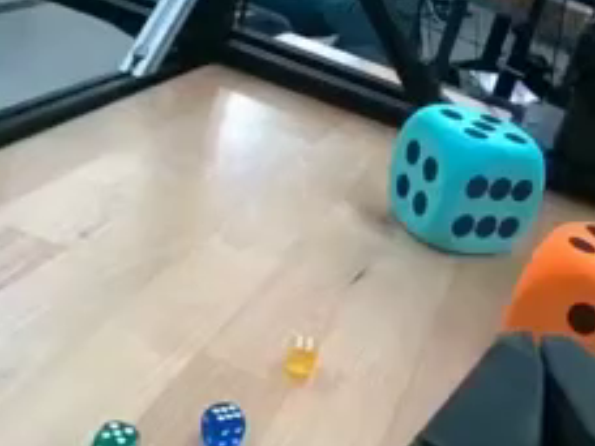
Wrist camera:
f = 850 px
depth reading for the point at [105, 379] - 37.9 cm
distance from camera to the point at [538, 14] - 190.7 cm
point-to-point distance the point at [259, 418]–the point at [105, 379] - 6.6 cm
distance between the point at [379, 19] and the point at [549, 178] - 20.4 cm
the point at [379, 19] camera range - 74.4 cm
